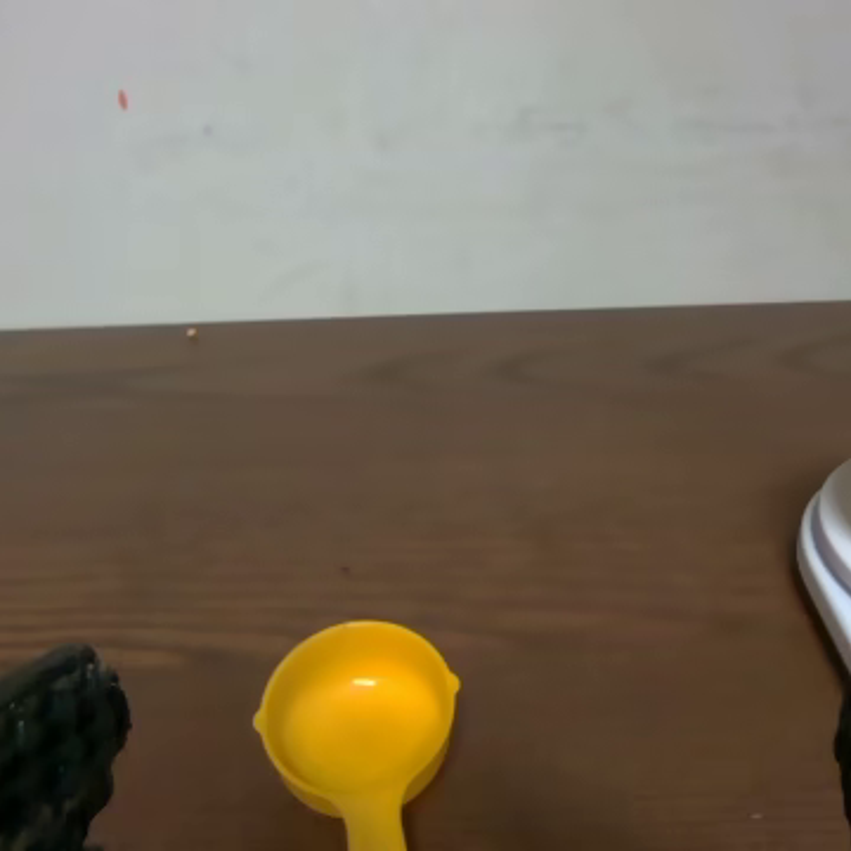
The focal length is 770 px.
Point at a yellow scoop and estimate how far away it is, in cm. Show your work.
Pixel: (358, 700)
Endpoints: (268, 690), (438, 766)
Span in pixels = sqrt((438 - 268)^2 + (766 - 690)^2) = 186 px
True span: about 6.4 cm
Depth = focal length * true span / span in pixels = 770 * 6.4 / 186 = 26.5 cm
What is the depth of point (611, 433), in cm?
45.7
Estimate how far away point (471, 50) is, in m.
0.512
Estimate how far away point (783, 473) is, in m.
0.421
